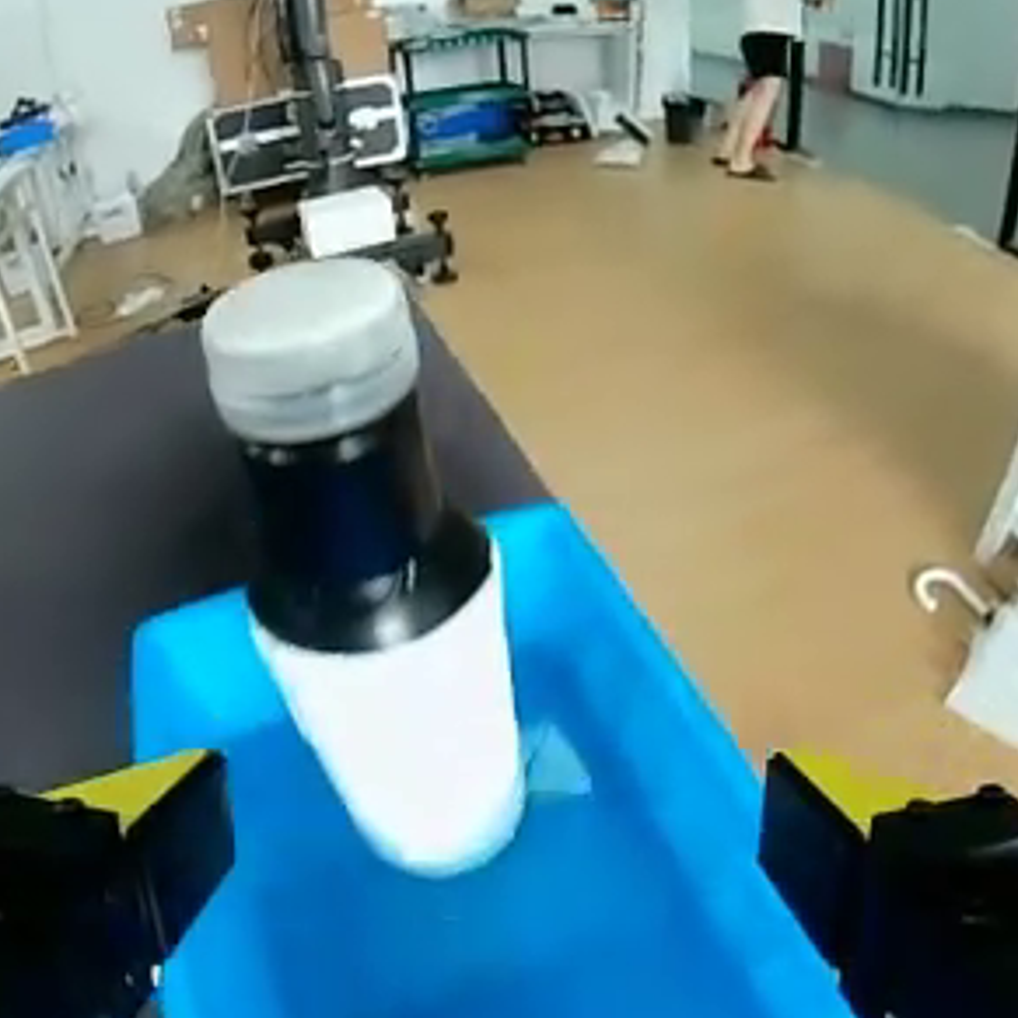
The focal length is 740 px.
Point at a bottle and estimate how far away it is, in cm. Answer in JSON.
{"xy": [379, 620], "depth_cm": 15.6}
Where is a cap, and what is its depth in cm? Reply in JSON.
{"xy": [309, 348], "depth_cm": 12.3}
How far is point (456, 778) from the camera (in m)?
0.20
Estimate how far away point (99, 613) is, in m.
0.35
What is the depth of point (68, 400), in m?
0.52
